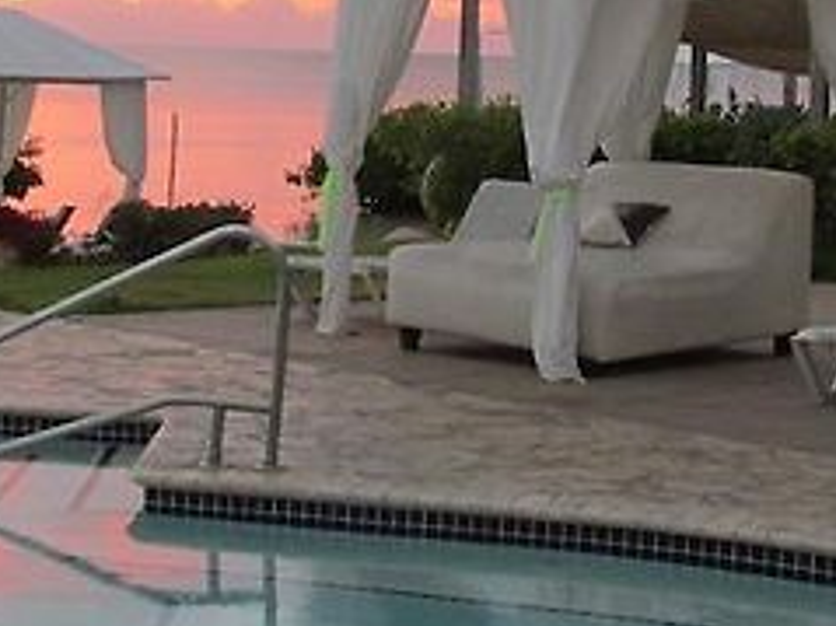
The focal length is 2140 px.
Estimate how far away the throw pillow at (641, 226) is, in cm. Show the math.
Endpoints: (617, 212), (670, 212)
Real size ≈ 27.6 cm
Size in pixels = 670 - 617 = 53 px
Distance from the camera = focal length × real size / size in pixels = 2140 × 27.6 / 53 = 1114.4 cm
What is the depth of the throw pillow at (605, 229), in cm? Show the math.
Endpoints: (579, 236), (628, 236)
Real size ≈ 25.2 cm
Size in pixels = 628 - 579 = 49 px
Distance from the camera = focal length × real size / size in pixels = 2140 × 25.2 / 49 = 1100.6 cm
